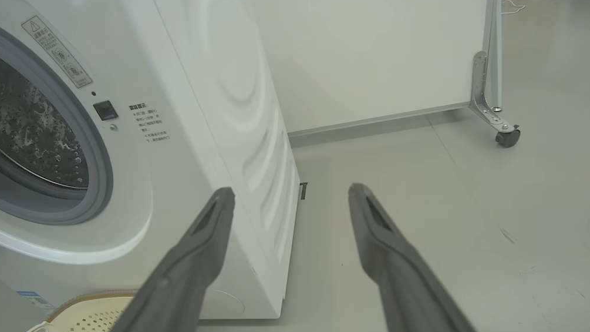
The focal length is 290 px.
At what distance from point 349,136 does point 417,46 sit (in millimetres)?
367

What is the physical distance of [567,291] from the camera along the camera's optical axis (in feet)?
1.557

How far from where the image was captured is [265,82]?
0.626m

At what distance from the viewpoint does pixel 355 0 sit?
28.14 inches

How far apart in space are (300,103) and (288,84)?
0.073 metres

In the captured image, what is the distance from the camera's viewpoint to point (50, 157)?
1.634ft

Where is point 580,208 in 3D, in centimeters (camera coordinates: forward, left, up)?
(58.6, -60.2, -9.0)

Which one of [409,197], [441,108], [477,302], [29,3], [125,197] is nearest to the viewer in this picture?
[29,3]

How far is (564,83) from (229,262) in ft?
4.075

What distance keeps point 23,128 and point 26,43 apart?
0.903 ft

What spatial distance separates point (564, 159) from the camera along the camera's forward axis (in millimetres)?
702

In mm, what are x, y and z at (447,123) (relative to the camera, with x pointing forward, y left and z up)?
(945, -505, 142)

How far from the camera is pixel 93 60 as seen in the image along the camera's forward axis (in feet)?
0.907

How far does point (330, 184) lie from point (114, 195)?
0.573 m

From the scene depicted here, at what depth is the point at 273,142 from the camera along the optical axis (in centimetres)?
63.7

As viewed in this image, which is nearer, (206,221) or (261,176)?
(206,221)

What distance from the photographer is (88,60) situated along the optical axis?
0.277 meters

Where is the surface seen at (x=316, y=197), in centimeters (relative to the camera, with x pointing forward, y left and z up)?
(82.2, -6.1, -9.0)

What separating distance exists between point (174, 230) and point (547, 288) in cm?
62.6

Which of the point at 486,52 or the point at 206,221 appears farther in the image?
the point at 486,52

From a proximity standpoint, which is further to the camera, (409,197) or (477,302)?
(409,197)

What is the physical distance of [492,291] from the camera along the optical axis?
0.510 metres

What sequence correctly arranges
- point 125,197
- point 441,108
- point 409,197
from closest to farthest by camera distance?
point 125,197 → point 409,197 → point 441,108
